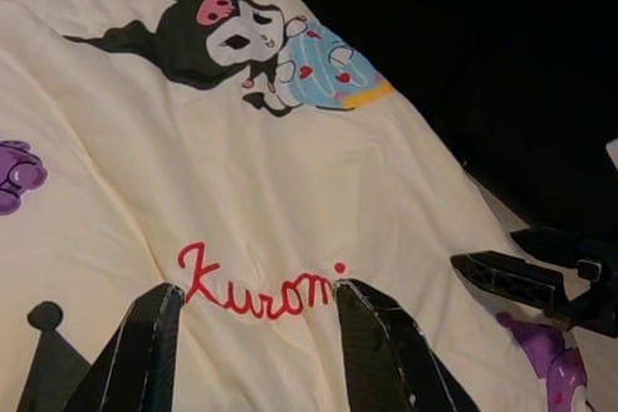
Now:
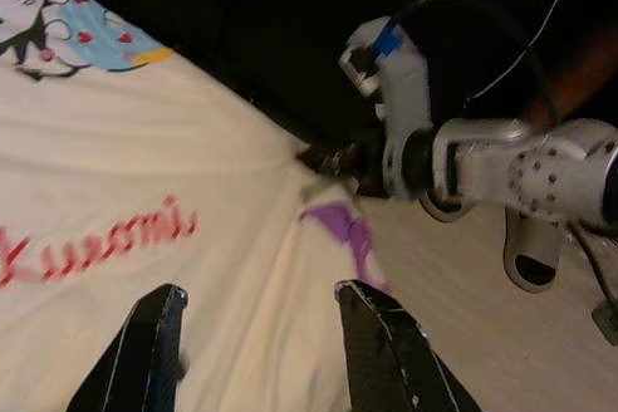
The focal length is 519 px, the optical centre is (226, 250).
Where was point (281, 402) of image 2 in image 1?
out of view
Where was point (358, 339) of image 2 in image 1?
on the gripper
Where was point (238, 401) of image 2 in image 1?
out of view
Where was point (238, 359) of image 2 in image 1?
out of view
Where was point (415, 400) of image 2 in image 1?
on the gripper
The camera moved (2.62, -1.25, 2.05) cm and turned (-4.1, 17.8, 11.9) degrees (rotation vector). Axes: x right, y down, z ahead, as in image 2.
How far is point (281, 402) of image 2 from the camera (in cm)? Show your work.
In image 1: out of view, so can't triangulate
Depth ≈ 32.7 cm
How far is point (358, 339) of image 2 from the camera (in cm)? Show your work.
In image 1: it moves with the camera, so can't triangulate
Depth ≈ 9.9 cm
